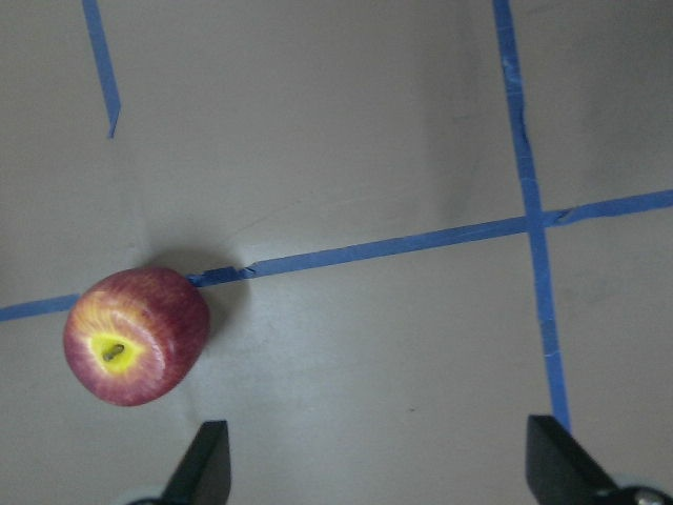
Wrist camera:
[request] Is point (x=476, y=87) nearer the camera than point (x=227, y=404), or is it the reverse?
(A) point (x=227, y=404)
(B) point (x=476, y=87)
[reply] (B) point (x=476, y=87)
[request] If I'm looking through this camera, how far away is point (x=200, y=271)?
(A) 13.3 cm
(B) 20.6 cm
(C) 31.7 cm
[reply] (C) 31.7 cm
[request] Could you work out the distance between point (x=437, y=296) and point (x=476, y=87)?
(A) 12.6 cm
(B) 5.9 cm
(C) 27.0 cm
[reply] (A) 12.6 cm
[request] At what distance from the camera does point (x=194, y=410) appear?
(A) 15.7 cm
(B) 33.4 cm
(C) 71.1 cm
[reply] (B) 33.4 cm
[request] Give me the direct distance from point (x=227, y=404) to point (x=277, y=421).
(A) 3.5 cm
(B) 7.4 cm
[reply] (A) 3.5 cm
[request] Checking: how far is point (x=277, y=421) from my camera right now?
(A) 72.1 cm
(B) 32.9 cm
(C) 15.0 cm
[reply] (B) 32.9 cm
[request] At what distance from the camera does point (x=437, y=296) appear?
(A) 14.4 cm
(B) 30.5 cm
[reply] (B) 30.5 cm
